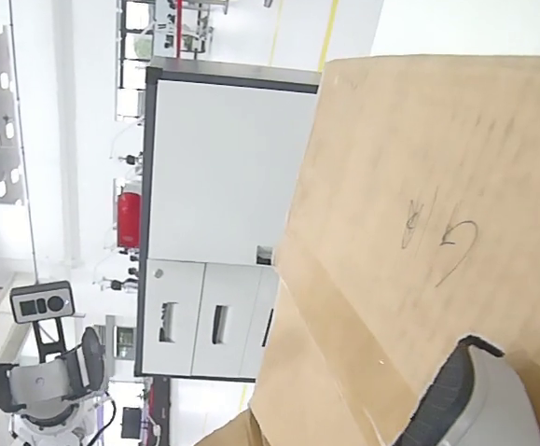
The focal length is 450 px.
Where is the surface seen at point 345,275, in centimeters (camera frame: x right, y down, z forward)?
(2.8, 2.2, 17.8)

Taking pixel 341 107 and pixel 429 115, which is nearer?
pixel 429 115

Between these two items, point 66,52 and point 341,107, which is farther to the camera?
point 66,52

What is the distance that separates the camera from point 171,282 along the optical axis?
0.966 meters

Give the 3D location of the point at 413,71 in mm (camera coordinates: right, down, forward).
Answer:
(43, -44, 160)

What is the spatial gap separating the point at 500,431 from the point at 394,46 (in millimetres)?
575

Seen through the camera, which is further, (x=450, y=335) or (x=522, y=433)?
(x=450, y=335)

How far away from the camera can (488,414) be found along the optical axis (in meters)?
0.083

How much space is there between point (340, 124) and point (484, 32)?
0.972 feet

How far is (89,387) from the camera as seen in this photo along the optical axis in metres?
0.377

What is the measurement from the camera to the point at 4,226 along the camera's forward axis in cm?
603.1

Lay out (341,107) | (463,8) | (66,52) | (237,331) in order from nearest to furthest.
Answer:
(341,107) < (463,8) < (237,331) < (66,52)

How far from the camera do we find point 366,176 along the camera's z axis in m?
0.176

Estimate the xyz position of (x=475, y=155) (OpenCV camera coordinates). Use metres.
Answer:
(0.051, -0.015, 0.130)

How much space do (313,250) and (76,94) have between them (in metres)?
5.974

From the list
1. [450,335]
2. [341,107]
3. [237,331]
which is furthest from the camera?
[237,331]

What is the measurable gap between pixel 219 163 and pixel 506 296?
2.660 feet

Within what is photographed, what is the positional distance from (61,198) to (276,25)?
12.912 feet

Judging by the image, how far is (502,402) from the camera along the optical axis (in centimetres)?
8.5

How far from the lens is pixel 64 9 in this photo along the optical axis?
520.3cm

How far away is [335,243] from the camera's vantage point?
19.0cm

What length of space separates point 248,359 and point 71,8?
5385mm

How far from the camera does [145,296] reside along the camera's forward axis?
0.966 m
